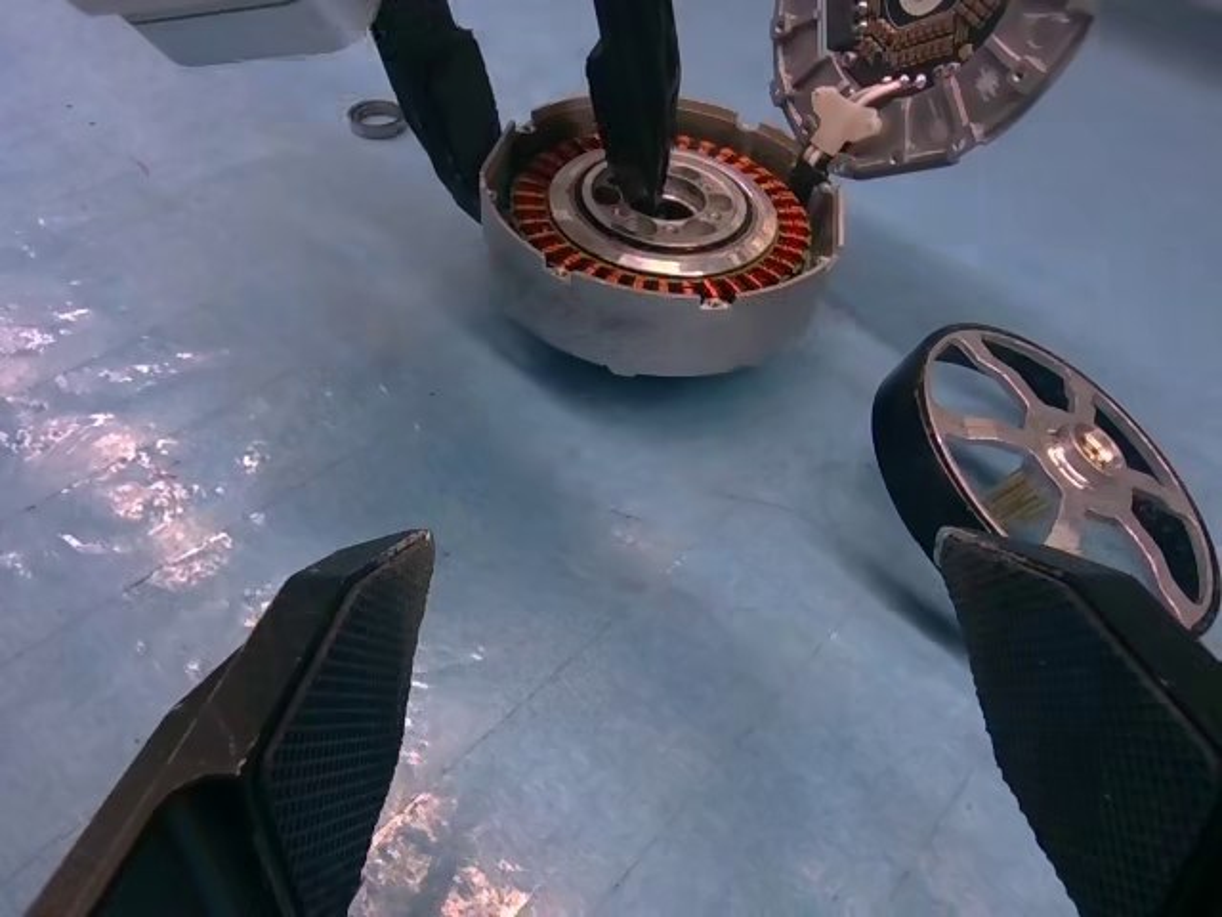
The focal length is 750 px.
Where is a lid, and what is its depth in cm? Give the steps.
Location: (888, 86)
Opposite edges: (772, 88), (1045, 88)
Apparent size = 1045 - 772 = 273 px
Actual size ≈ 7.0 cm
Distance = focal length · actual size / apparent size = 750 · 7.0 / 273 = 19.2 cm
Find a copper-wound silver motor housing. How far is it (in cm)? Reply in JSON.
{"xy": [638, 333], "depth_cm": 18.5}
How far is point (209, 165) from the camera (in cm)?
24.7
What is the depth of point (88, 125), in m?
0.253
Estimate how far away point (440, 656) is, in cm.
15.6
